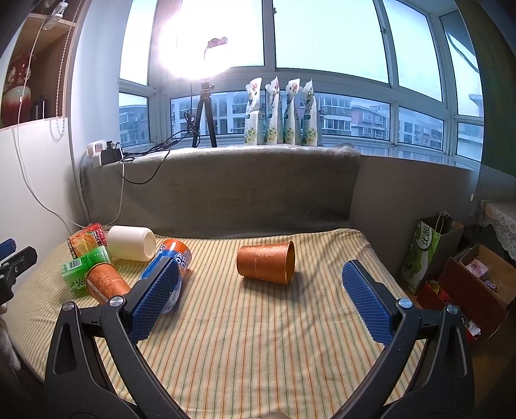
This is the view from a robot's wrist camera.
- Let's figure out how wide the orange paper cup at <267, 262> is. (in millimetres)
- 57 mm
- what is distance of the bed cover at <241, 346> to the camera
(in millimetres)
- 196 mm
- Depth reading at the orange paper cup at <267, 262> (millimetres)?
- 287 mm
